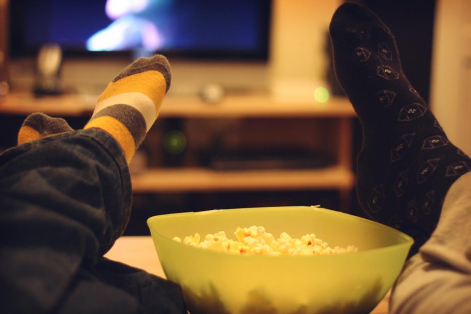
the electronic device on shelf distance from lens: 2.66m
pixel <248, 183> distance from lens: 2.61m
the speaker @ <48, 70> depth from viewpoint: 2.69m
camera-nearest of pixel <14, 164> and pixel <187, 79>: Pixel <14, 164>
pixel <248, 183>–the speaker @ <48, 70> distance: 0.74m
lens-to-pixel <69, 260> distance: 1.22m
